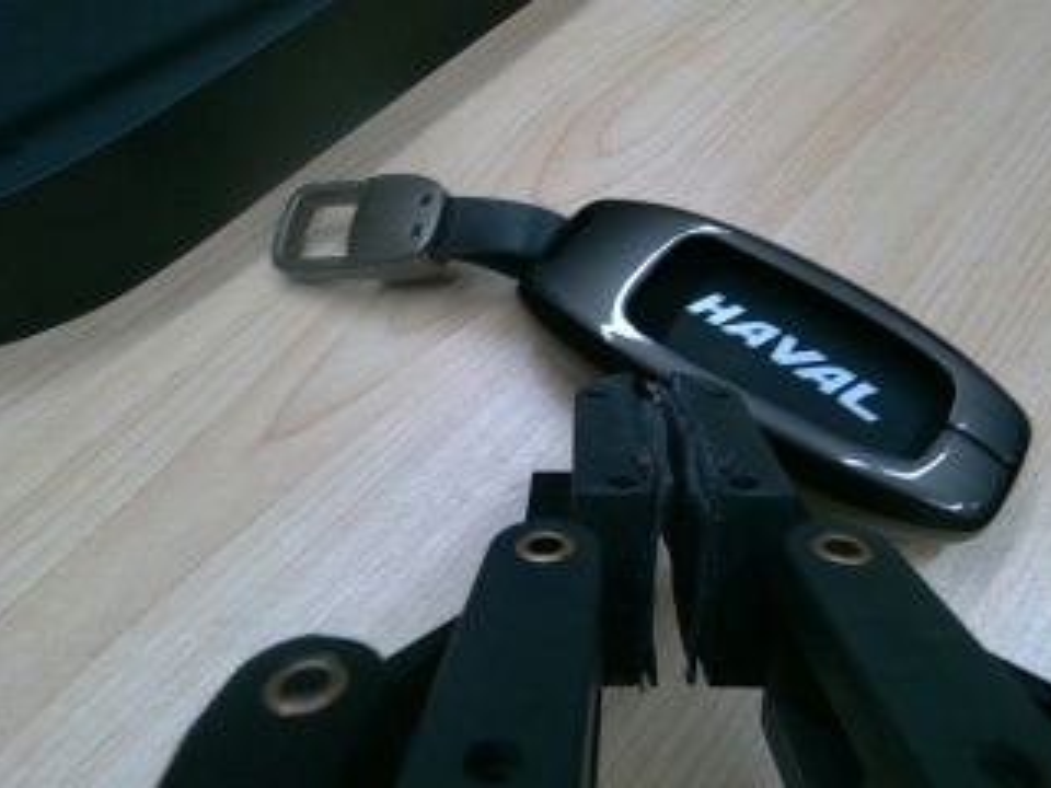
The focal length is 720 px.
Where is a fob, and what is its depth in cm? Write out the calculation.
Location: (671, 293)
Edges: (353, 185), (1024, 461)
Span in pixels = √((1024 − 353)² + (461 − 185)²) = 726 px
True span ≈ 13.7 cm
Depth = focal length × true span / span in pixels = 720 × 13.7 / 726 = 13.6 cm
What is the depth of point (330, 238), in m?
0.16
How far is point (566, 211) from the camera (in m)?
0.16
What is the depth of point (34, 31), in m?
0.20
